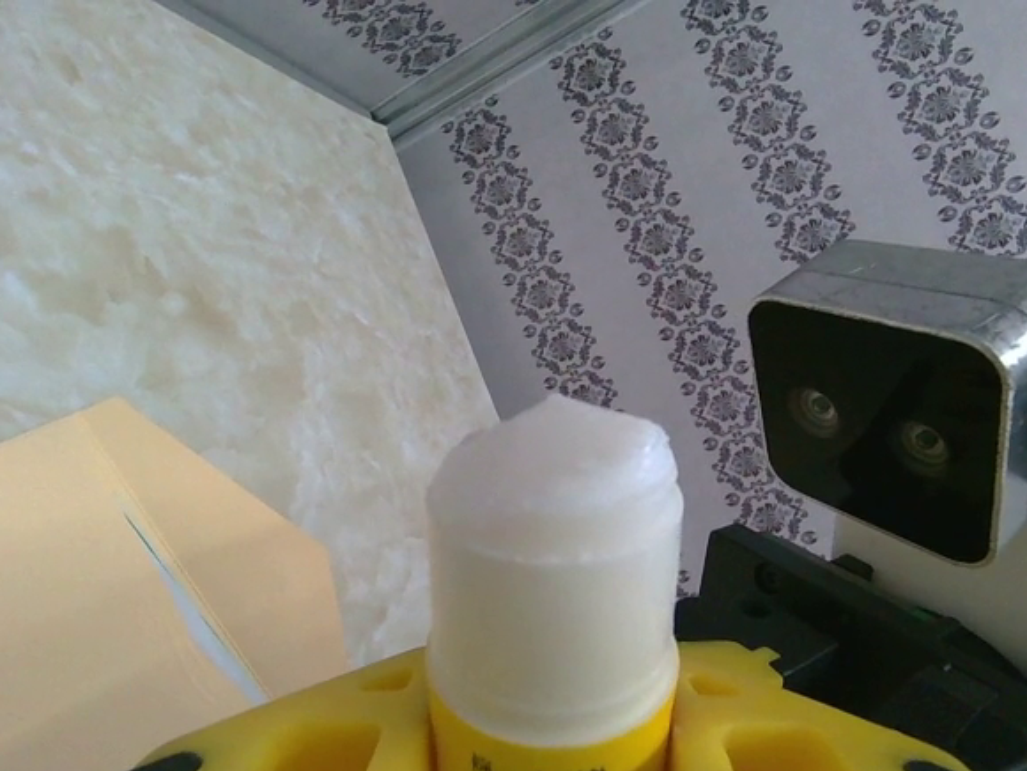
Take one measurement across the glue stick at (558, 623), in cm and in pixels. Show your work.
Actual size ~ 2.1 cm
Endpoints: (432, 623), (671, 623)
Size in the image = 671 - 432 = 239 px
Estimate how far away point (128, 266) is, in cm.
34.5
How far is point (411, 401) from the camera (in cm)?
55.4
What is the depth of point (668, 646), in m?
0.066
